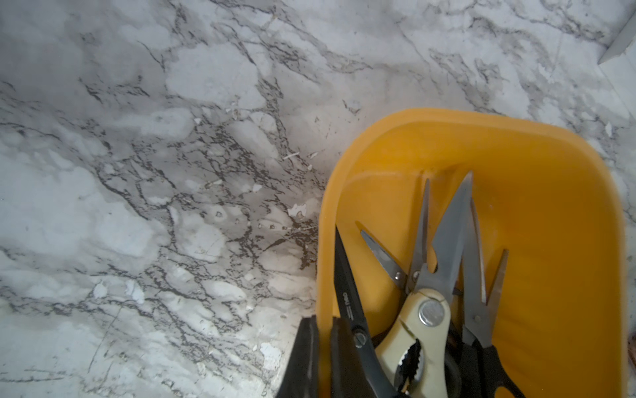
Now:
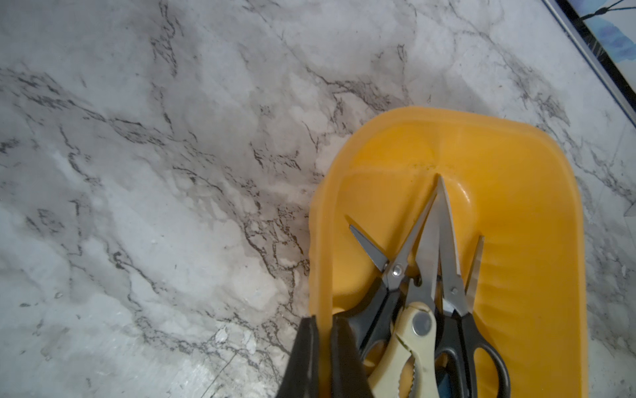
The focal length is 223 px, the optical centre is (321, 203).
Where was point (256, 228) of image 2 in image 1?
[113, 171]
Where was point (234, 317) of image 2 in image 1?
[111, 270]
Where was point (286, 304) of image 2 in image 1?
[170, 246]
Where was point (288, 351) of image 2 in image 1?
[185, 295]
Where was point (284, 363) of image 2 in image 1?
[184, 308]
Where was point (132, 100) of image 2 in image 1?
out of view
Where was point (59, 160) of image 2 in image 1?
out of view
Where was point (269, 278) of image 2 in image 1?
[142, 222]
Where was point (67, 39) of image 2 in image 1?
out of view
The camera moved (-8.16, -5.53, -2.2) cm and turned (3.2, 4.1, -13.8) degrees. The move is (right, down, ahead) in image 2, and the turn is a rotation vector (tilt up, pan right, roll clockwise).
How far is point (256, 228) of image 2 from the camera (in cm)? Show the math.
Match in image 1: (113, 171)
Lens distortion: small
Without the rotation = (113, 171) rotated by (-3.2, -4.1, 13.8) degrees = (98, 128)
Parallax in x = 98 - 256 = -158 px
Pixels from centre = 98 - 321 = -223 px
Depth = (focal length * move right - pixels from centre * move ahead) / parallax = (223 * (-8.16) - (-223) * (-2.2)) / (-158) = (-1819.68 - 490.6) / (-158) = -2310.28 / (-158) = 14.6 cm
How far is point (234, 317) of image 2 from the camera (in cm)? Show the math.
Match in image 1: (111, 270)
Lens distortion: small, but non-square pixels can throw off triangulation
Estimated depth: about 14.0 cm
